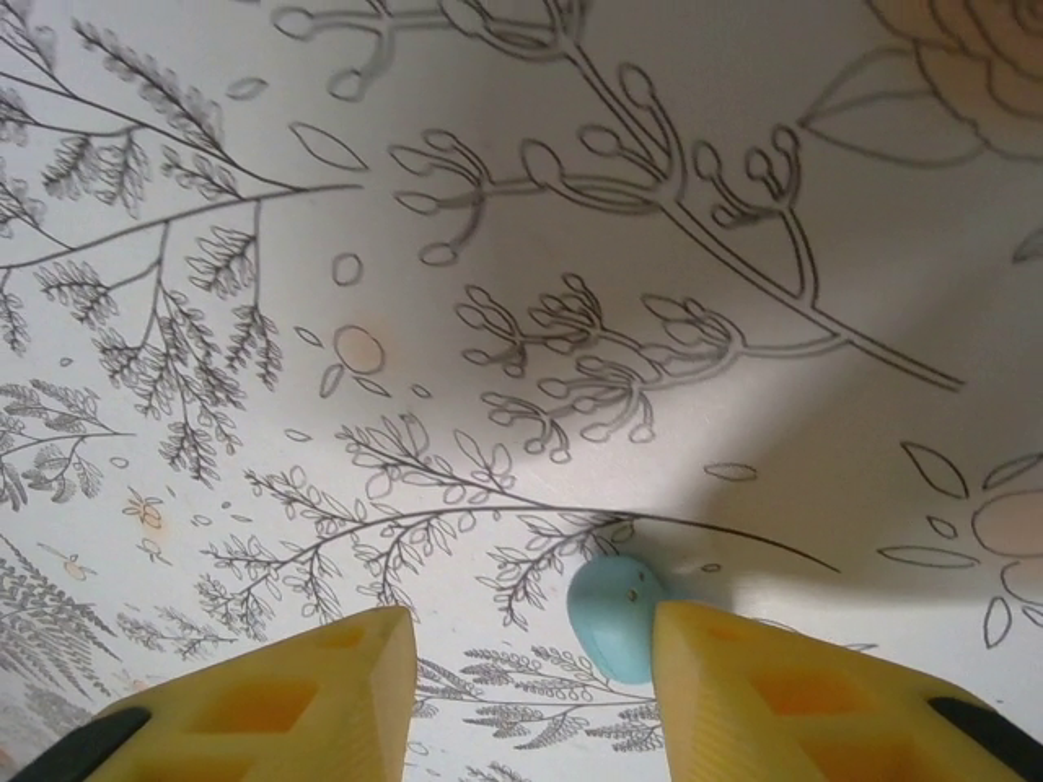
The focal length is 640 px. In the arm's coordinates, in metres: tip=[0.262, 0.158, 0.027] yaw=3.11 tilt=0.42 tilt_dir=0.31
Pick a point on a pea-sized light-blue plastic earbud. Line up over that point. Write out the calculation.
Pea-sized light-blue plastic earbud: pixel (615, 616)
Where the gripper would land: (563, 569)
Gap right in the picture ≈ 0.010 m
Gap up in the picture ≈ -0.002 m
Picture right, in the arm's axes = (cos(yaw), sin(yaw)) = (cos(3.11), sin(3.11)) = (-1.000, 0.032)
Picture up, in the arm's axes = (-sin(yaw), cos(yaw)) = (-0.032, -1.000)
Move = gap right × picture right + gap up × picture up = 0.010 × (-1.000, 0.032) + (-0.002) × (-0.032, -1.000) = (-0.010, 0.002) m
Target = tip + move = (0.262, 0.158) + (-0.010, 0.002) = (0.252, 0.160) m
Distance to move = √((-0.010)² + 0.002²) = 0.010 m
Lined up to begin with (within 0.02 m)? 0.010 < 0.02, so yes
